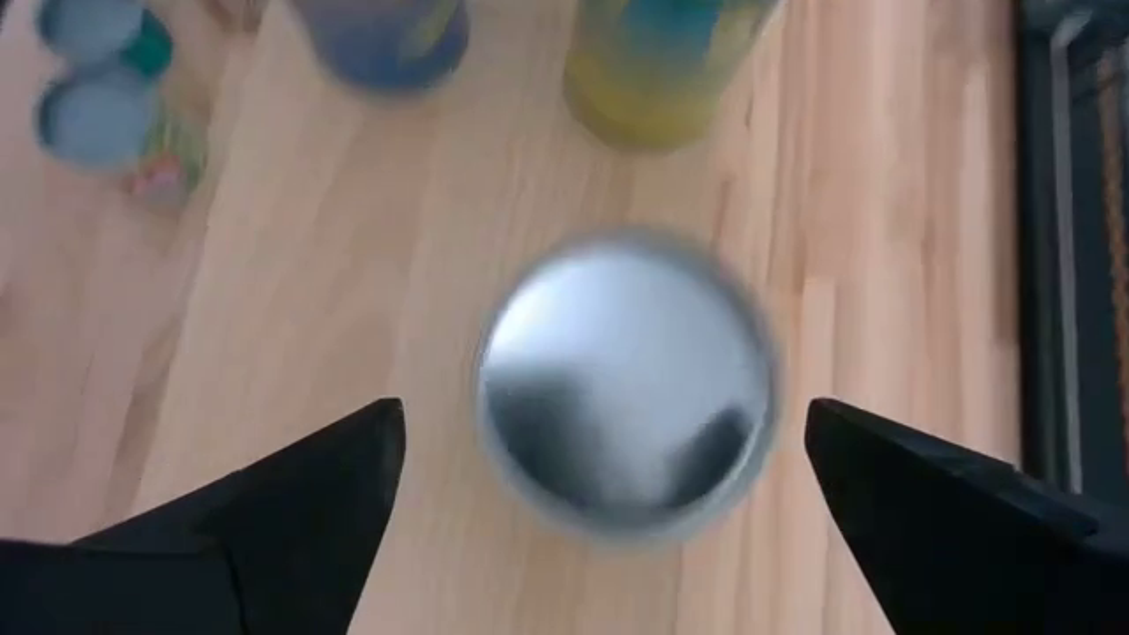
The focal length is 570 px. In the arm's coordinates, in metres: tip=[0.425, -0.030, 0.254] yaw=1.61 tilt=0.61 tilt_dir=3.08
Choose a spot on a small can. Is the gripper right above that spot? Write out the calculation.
Small can: at (115, 131)
Going straight down, the gripper lands at: (548, 451)
Gap right in the picture ≈ -0.252 m
Gap up in the picture ≈ 0.176 m
Picture right, in the arm's axes = (cos(yaw), sin(yaw)) = (cos(1.61), sin(1.61)) = (-0.039, 0.999)
Picture up, in the arm's axes = (-sin(yaw), cos(yaw)) = (-0.999, -0.039)
Move = gap right · picture right + gap up · picture up = -0.252 · (-0.039, 0.999) + 0.176 · (-0.999, -0.039) = (-0.166, -0.259) m
Goal = tip + move = (0.425, -0.030) + (-0.166, -0.259) = (0.259, -0.289) m
Distance to move = √((-0.166)² + (-0.259)²) = 0.308 m
Lined up (within 0.02 m)? 0.308 ≥ 0.02, so no
